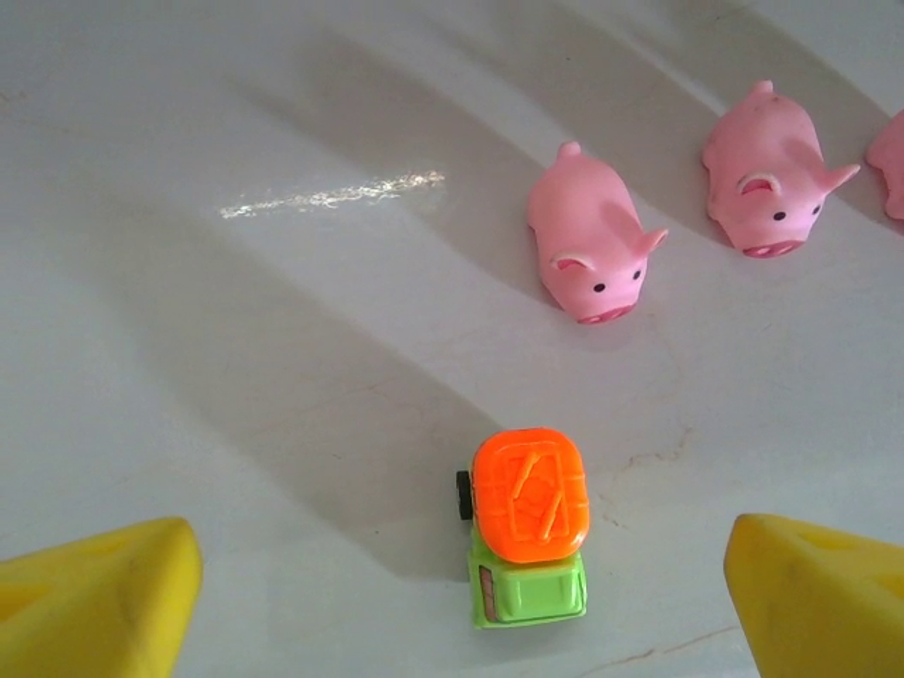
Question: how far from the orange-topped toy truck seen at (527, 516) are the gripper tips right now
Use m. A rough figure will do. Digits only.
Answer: 0.03

